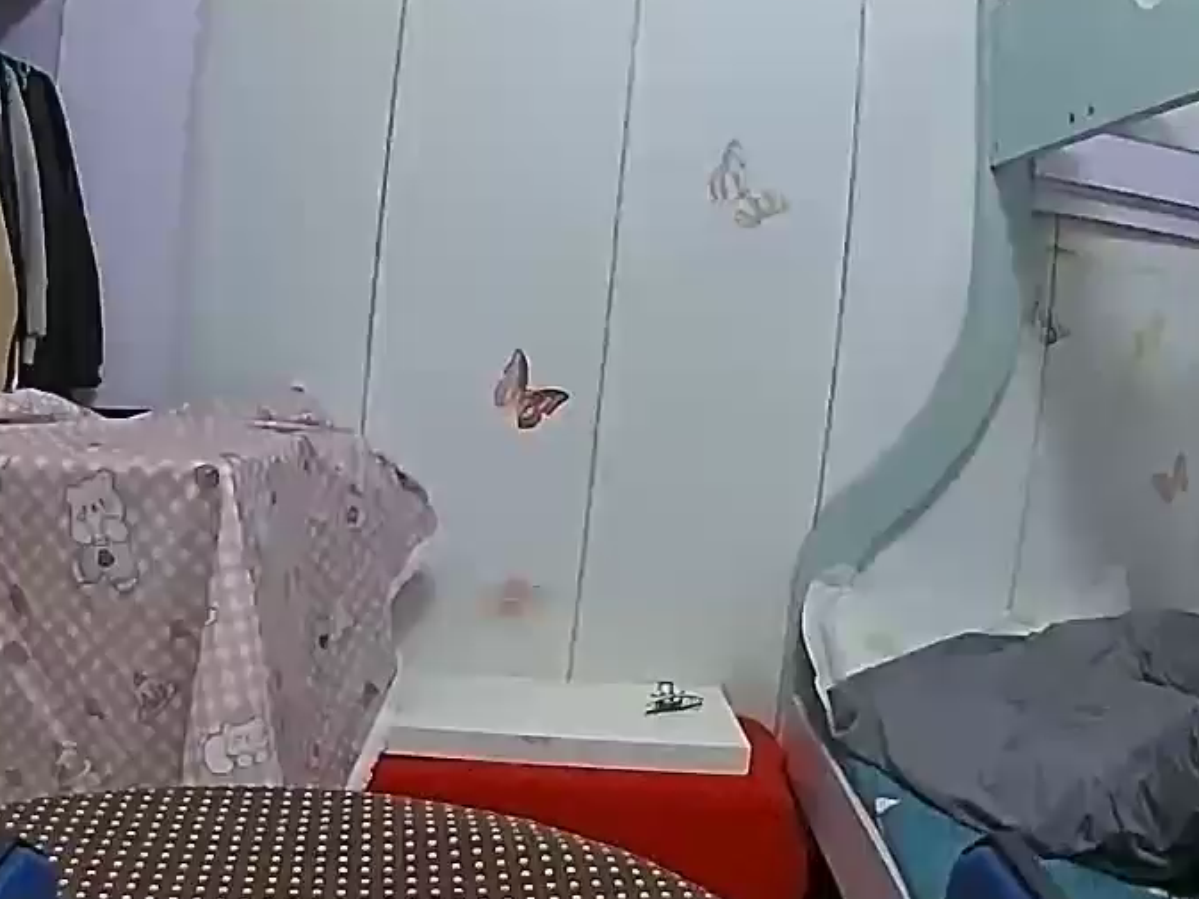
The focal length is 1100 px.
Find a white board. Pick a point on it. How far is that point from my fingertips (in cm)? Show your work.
Where the fingertips would meet: at (508, 838), depth: about 12.9 cm
White board: at (747, 59), depth: about 170.1 cm
Forward = object depth - fingertip depth = 170.1 - 12.9 = 157.2 cm
Right of the fingertips: about 41.6 cm
Down from the fingertips: about -83.6 cm
Total distance = sqrt(forward^2 + right^2 + down^2) = sqrt(157.2^2 + 41.6^2 + (-83.6)^2) = 182.8 cm
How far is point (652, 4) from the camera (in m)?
1.694
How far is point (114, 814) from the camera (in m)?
0.593
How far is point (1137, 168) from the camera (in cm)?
162.5
